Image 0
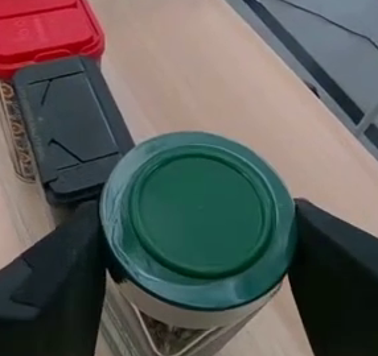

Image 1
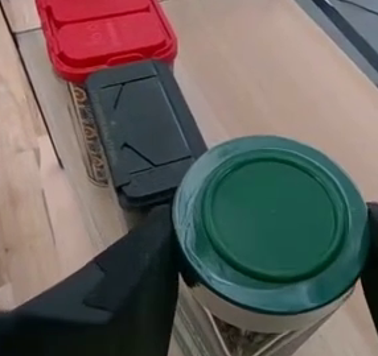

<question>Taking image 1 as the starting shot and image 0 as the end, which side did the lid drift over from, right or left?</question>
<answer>Right.</answer>
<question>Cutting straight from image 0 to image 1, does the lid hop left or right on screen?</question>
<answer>Right.</answer>
